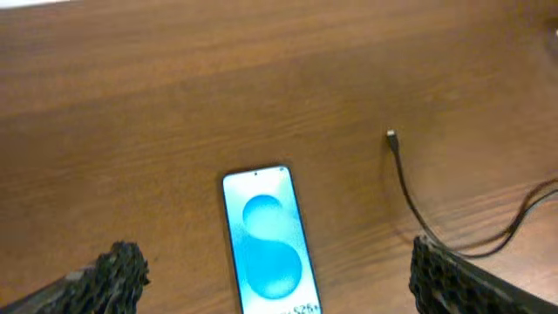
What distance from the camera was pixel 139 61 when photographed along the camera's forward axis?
34.3 cm

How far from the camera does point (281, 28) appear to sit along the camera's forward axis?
384mm

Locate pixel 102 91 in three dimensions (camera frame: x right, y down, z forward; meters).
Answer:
(-0.206, -0.077, 0.326)

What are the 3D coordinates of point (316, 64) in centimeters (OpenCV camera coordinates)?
(4.8, -12.2, 37.1)

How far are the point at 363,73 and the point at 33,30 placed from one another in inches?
16.26

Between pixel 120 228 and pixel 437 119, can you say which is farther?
pixel 437 119

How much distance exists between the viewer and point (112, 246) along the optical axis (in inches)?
10.86

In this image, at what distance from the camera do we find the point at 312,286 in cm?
27.8

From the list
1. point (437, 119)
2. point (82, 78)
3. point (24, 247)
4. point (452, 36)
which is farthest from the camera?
point (452, 36)

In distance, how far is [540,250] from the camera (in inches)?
12.79

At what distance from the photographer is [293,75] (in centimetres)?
36.2

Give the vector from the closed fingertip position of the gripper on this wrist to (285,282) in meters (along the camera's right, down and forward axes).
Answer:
(0.006, 0.088, 0.181)

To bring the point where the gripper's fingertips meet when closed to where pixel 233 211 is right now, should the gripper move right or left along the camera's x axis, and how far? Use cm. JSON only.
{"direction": "left", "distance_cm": 4.7}

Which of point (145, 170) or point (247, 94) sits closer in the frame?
point (145, 170)

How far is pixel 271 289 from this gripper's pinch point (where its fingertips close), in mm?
201

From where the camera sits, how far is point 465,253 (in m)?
0.313

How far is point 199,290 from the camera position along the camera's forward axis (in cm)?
27.2

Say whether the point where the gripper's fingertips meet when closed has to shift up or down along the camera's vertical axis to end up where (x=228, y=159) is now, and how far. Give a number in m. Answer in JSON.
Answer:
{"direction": "up", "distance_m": 0.032}

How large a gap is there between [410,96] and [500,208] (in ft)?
0.568

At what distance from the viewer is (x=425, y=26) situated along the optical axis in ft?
1.365

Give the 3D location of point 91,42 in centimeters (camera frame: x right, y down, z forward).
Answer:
(-23.1, -14.2, 34.4)

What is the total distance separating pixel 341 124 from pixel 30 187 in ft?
1.122

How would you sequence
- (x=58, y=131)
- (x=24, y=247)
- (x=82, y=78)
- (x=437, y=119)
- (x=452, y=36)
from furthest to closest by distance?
(x=452, y=36) → (x=437, y=119) → (x=82, y=78) → (x=58, y=131) → (x=24, y=247)

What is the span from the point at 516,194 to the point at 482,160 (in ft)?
0.180

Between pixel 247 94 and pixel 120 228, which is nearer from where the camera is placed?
pixel 120 228

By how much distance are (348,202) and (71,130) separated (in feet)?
1.036

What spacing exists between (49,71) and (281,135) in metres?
0.280
